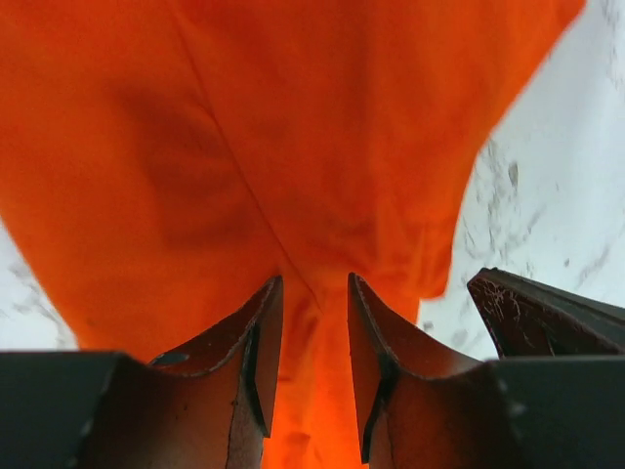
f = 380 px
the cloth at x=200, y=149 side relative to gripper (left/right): left
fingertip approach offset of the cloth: 2.9 centimeters
